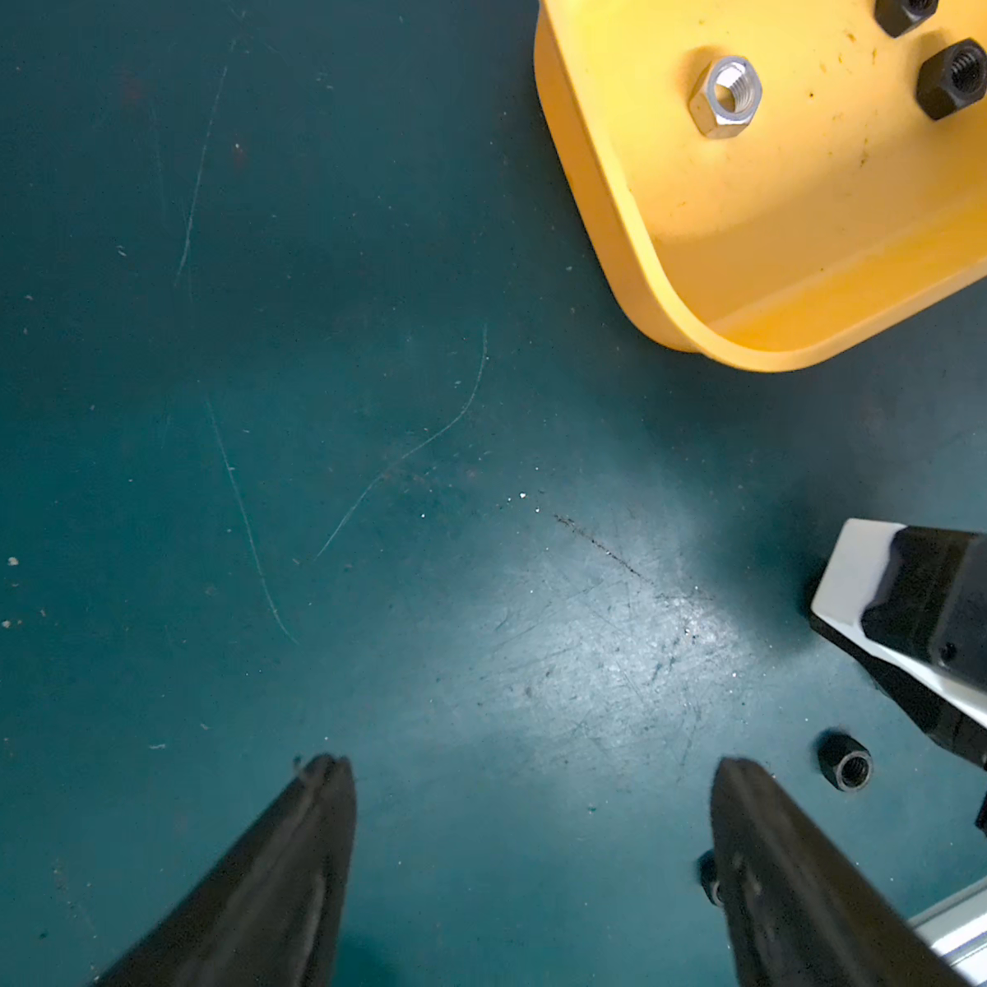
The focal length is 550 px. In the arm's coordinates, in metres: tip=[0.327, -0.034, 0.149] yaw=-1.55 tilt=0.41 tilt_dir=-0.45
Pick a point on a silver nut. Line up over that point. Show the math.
Silver nut: pixel (728, 94)
Where the gripper would land: (471, 568)
Offset right in the image ≈ 0.106 m
Offset up in the image ≈ 0.180 m
Image right, in the arm's axes = (cos(yaw), sin(yaw)) = (cos(-1.55), sin(-1.55)) = (0.021, -1.000)
Image up, in the arm's axes = (-sin(yaw), cos(yaw)) = (1.000, 0.021)
Move = offset right × image right + offset up × image up = 0.106 × (0.021, -1.000) + 0.180 × (1.000, 0.021) = (0.182, -0.102) m
New position = tip + move = (0.327, -0.034) + (0.182, -0.102) = (0.509, -0.136) m
Length of the move = √(0.182² + (-0.102)²) = 0.209 m
Lined up before the move (within 0.02 m)? 0.209 ≥ 0.02, so no
